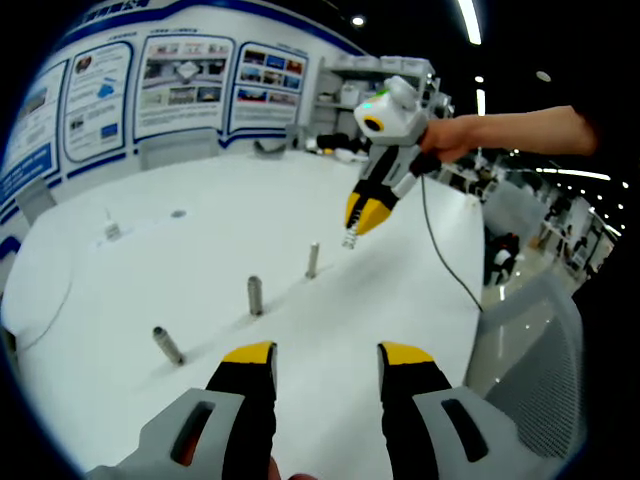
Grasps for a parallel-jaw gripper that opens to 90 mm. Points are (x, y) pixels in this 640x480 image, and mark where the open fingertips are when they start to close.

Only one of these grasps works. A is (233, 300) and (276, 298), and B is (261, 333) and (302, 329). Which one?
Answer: A

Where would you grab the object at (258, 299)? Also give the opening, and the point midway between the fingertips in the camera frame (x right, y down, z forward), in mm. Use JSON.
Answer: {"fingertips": [[236, 287], [275, 310]], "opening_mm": 58, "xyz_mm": [-78, 61, 229]}

